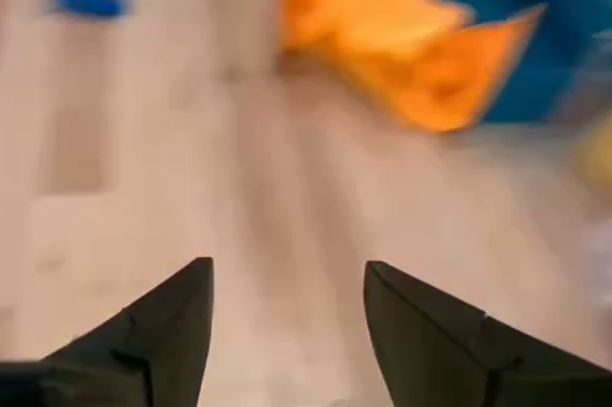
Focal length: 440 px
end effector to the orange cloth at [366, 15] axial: 302 mm
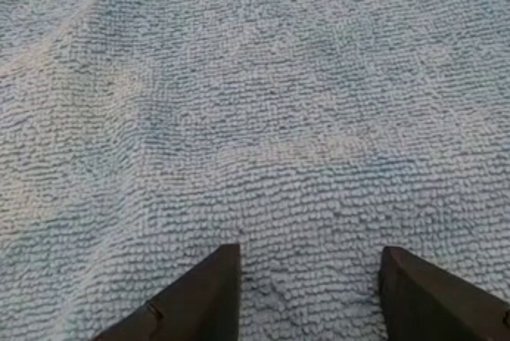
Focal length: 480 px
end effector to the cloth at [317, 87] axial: 36 mm
